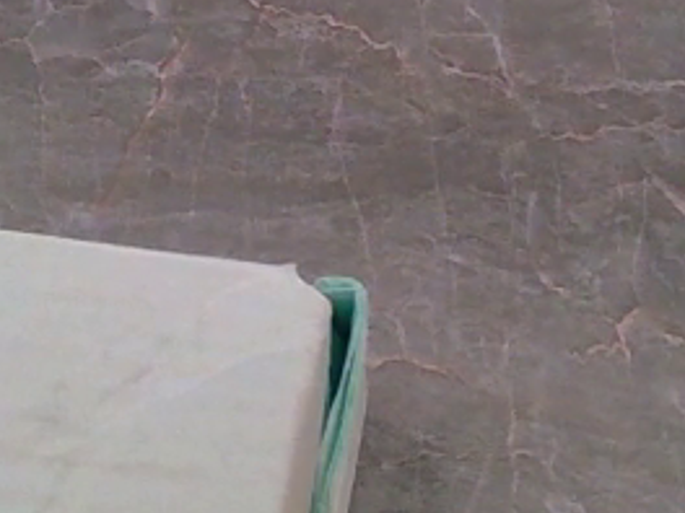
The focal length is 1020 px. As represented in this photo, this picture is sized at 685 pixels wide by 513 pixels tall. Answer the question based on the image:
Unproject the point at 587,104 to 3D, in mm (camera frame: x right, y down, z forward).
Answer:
(51, -32, 214)

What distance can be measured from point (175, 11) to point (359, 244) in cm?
6.7

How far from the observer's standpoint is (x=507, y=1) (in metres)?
0.219

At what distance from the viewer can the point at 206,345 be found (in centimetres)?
9.8

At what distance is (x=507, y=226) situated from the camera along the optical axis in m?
0.208

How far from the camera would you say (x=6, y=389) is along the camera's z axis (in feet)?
0.308

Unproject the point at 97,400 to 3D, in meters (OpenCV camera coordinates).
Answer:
(-0.023, 0.013, 0.093)

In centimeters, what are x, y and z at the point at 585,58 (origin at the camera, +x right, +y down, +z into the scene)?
(5.1, -4.2, 21.6)

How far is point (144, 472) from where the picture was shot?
0.291 feet

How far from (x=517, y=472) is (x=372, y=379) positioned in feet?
0.108

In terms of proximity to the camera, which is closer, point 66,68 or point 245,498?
point 245,498

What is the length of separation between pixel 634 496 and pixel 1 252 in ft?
0.450

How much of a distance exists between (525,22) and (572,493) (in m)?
0.098

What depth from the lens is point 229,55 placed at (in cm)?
21.8

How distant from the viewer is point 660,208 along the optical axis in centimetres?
20.8

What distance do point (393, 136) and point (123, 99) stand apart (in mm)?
59

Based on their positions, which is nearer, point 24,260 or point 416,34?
point 24,260

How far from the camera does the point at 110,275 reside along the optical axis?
103mm

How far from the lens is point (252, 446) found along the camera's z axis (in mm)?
91

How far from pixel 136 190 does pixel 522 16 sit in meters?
0.091

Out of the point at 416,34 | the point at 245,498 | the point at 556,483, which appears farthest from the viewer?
the point at 416,34

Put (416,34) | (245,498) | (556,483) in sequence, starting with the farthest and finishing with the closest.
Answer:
(416,34) → (556,483) → (245,498)

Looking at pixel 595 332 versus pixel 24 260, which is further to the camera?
pixel 595 332
